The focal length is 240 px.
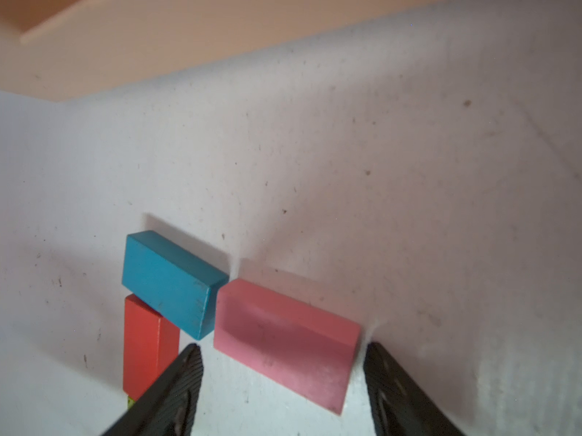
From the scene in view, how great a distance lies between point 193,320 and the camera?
0.120m

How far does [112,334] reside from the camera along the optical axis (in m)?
0.172

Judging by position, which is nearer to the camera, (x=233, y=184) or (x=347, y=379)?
(x=347, y=379)

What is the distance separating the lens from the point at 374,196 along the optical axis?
9.2cm

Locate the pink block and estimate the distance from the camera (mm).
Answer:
(286, 340), 98 mm

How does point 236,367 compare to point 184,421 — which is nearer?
point 184,421

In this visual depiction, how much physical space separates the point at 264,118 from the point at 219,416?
0.504ft

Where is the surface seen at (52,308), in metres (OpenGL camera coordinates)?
(-0.200, -0.071, -0.202)

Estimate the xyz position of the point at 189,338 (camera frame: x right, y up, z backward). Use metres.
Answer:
(-0.060, -0.067, -0.144)

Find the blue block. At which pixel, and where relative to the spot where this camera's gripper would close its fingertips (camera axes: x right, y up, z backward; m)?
[167,279], offset (-0.062, 0.021, -0.029)

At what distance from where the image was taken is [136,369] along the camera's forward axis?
0.474 ft

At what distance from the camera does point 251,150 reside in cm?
10.9

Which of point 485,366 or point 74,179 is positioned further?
point 74,179

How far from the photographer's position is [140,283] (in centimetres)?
13.3

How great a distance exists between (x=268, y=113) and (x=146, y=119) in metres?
0.075

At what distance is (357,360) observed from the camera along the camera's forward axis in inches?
4.07

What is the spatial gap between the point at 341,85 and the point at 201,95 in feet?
0.216

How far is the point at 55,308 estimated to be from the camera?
0.200 metres

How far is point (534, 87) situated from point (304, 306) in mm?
102
